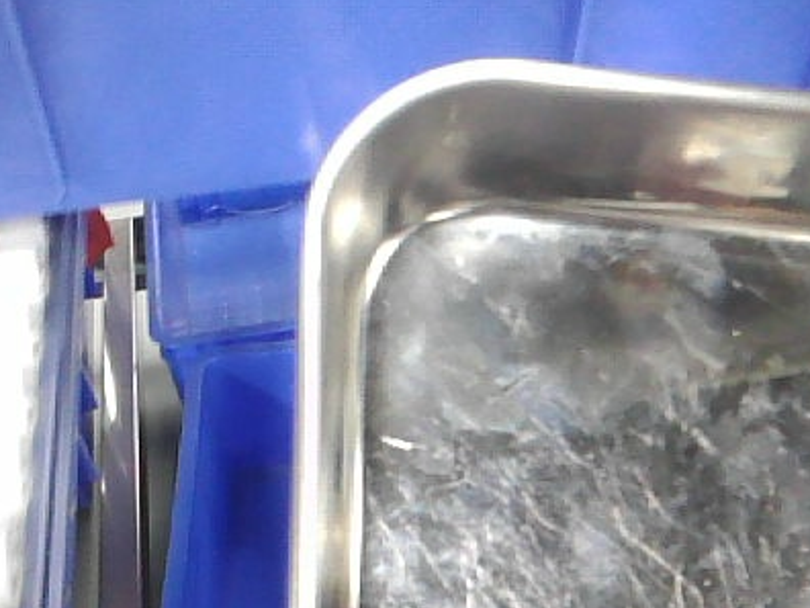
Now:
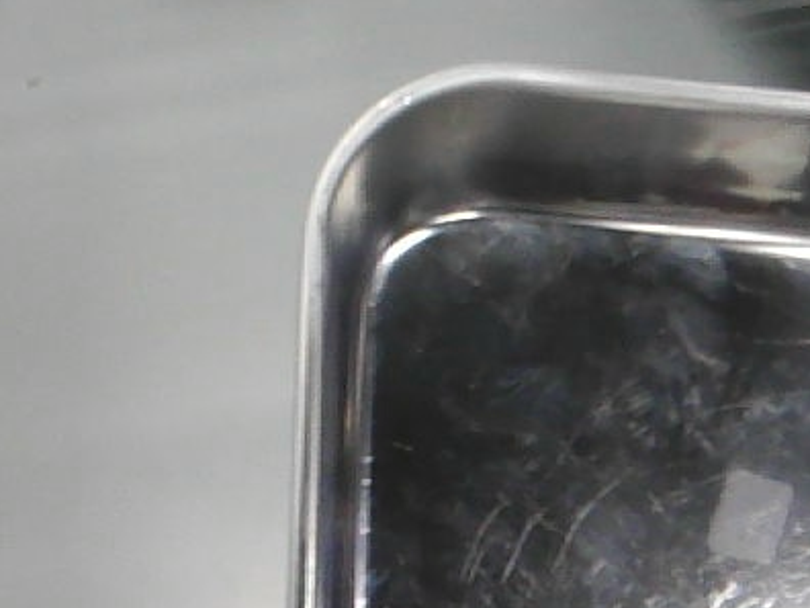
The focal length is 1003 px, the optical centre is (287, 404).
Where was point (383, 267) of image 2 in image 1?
[379, 264]
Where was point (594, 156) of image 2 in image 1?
[591, 154]
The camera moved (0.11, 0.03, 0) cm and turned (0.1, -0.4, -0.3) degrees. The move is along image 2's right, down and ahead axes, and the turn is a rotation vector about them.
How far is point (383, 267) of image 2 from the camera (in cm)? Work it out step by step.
In image 1: (379, 264)
Lens distortion: small
With the camera's turn undone = (379, 264) rotated by (-0.1, 0.4, 0.3) degrees = (387, 266)
Parallax in x = 387 - 383 = 4 px, too small to triangulate
Depth by eye: about 18.9 cm
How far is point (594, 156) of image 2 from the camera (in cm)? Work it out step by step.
In image 1: (591, 154)
Lens distortion: small
With the camera's turn undone = (591, 154) rotated by (-0.1, 0.4, 0.3) degrees = (600, 157)
Parallax in x = 600 - 594 = 6 px, too small to triangulate
Depth by eye: about 19.3 cm
